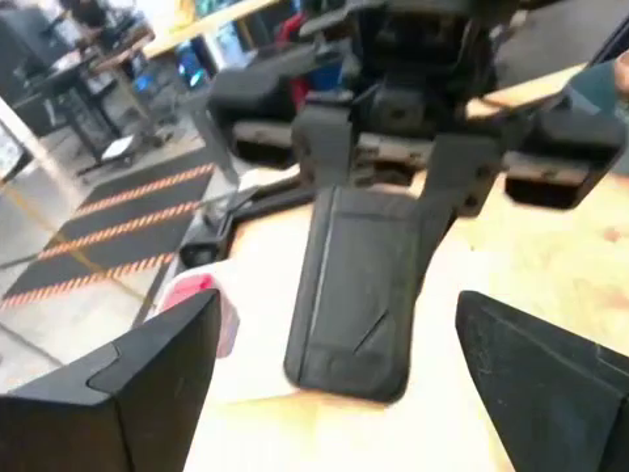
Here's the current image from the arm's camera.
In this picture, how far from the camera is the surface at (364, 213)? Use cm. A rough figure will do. approx. 12 cm
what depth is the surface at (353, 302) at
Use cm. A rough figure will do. approx. 11 cm
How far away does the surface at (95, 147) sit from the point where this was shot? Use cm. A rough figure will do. approx. 405 cm
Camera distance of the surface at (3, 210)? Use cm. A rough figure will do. approx. 445 cm
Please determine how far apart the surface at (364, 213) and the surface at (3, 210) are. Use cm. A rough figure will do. approx. 549 cm
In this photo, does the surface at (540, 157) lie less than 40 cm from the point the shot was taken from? yep
